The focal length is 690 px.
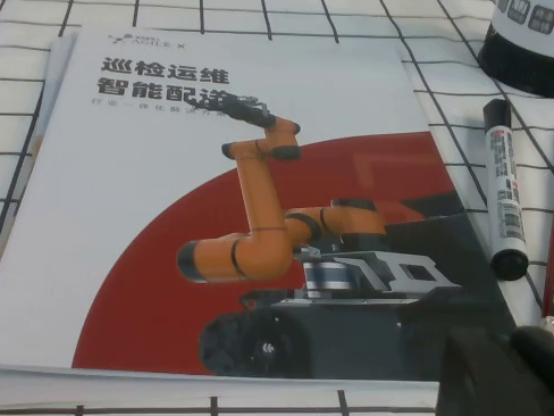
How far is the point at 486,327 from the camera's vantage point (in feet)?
0.954

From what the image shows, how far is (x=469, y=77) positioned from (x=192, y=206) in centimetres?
23.6

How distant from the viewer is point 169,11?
515 mm

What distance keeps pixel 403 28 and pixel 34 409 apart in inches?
15.54

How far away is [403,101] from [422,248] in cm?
13.8

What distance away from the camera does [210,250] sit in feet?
1.009

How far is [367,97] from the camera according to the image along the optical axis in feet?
1.421

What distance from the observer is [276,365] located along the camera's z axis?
263 millimetres

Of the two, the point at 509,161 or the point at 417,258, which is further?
the point at 509,161

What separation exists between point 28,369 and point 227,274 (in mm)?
91

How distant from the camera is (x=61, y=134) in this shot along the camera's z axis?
365 millimetres

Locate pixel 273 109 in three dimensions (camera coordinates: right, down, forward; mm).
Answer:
(-2, -58, 410)

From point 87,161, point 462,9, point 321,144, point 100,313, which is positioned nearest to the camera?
point 100,313

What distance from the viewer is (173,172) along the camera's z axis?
0.350m

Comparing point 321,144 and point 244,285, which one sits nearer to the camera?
point 244,285

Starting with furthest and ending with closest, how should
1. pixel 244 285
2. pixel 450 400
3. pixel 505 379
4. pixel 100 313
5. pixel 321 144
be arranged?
pixel 321 144
pixel 244 285
pixel 100 313
pixel 450 400
pixel 505 379

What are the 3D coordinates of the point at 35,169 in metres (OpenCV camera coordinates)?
(-0.120, -0.019, 0.339)

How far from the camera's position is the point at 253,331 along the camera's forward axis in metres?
0.275

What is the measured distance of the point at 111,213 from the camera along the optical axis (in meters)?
0.320

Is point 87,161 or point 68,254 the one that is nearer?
point 68,254

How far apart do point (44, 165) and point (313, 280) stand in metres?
0.149

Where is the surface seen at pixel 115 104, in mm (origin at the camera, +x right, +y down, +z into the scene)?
(-93, -60, 394)
